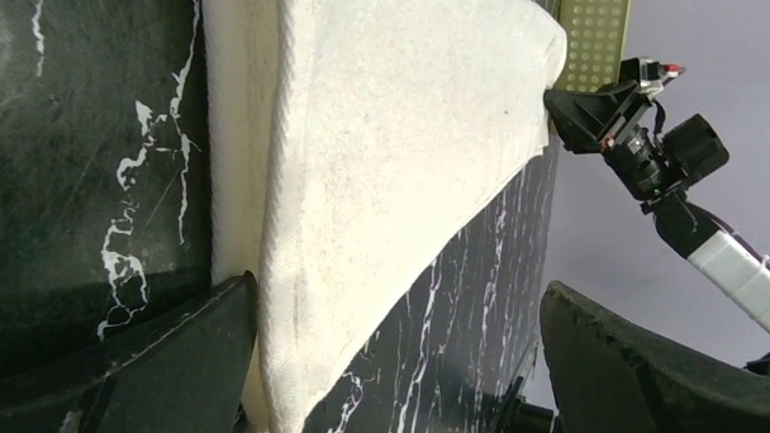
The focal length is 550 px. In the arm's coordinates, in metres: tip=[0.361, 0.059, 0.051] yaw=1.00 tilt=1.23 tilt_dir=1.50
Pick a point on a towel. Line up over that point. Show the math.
Towel: at (385, 56)
Where the gripper would land: (269, 266)
Offset right in the image ~ 0.081 m
Offset up in the image ~ 0.052 m
Image right, in the arm's axes = (cos(yaw), sin(yaw)) = (cos(1.00), sin(1.00)) = (0.540, 0.841)
Image up, in the arm's axes = (-sin(yaw), cos(yaw)) = (-0.841, 0.540)
Move = offset right * image right + offset up * image up = 0.081 * (0.540, 0.841) + 0.052 * (-0.841, 0.540) = (0.000, 0.096) m
New position = tip + move = (0.361, 0.059) + (0.000, 0.096) = (0.361, 0.155) m
Length of the move = sqrt(0.000**2 + 0.096**2) = 0.096 m
Lined up before moving (within 0.02 m)? 0.096 >= 0.02, so no
